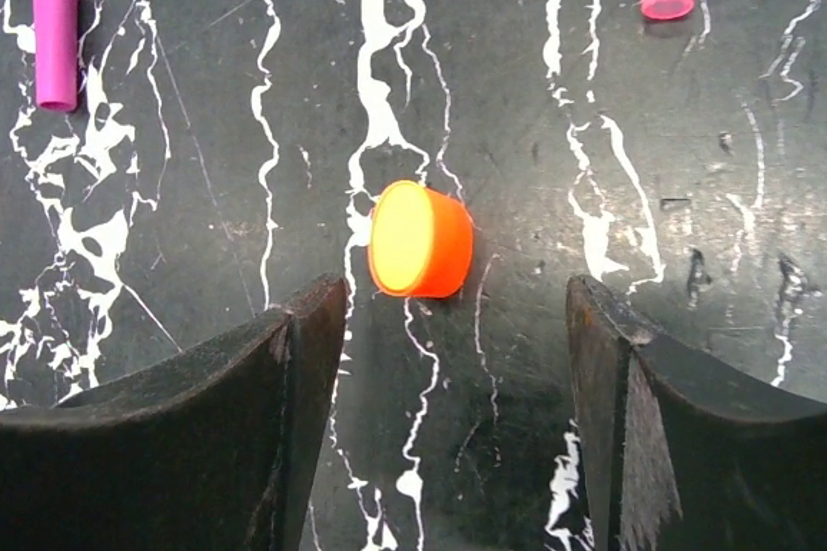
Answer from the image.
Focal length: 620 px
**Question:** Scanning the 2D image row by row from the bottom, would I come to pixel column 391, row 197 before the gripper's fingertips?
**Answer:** no

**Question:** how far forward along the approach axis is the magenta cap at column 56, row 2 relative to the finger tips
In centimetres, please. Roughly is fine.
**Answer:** 10 cm

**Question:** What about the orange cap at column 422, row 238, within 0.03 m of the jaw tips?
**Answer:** yes

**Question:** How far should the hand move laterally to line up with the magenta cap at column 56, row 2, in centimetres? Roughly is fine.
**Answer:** 13 cm left

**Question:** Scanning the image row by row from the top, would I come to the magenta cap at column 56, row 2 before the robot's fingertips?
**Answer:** yes

